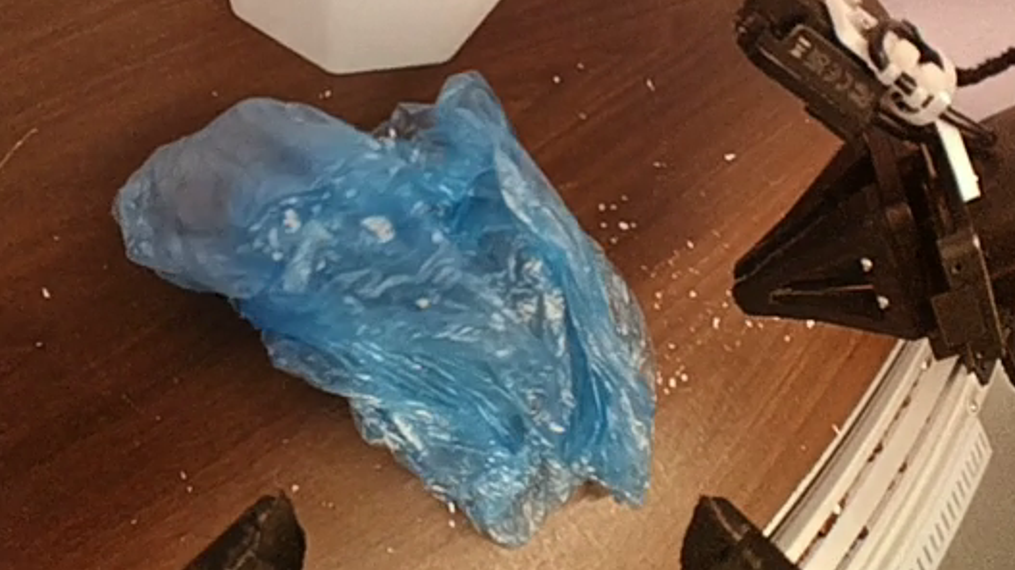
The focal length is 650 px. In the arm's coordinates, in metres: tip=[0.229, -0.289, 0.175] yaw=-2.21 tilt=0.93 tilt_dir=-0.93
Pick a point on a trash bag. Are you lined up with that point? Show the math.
Trash bag: pixel (413, 268)
Going straight down, the gripper lands at: (339, 503)
Error right in the picture ≈ 0.011 m
Error up in the picture ≈ 0.083 m
Picture right, in the arm's axes = (cos(yaw), sin(yaw)) = (cos(-2.21), sin(-2.21)) = (-0.597, -0.803)
Picture up, in the arm's axes = (-sin(yaw), cos(yaw)) = (0.803, -0.597)
Move = error right × picture right + error up × picture up = 0.011 × (-0.597, -0.803) + 0.083 × (0.803, -0.597) = (0.060, -0.058) m
Target = tip + move = (0.229, -0.289) + (0.060, -0.058) = (0.289, -0.347) m
Distance to move = √(0.060² + (-0.058)²) = 0.083 m
Lined up (within 0.02 m)? 0.083 ≥ 0.02, so no
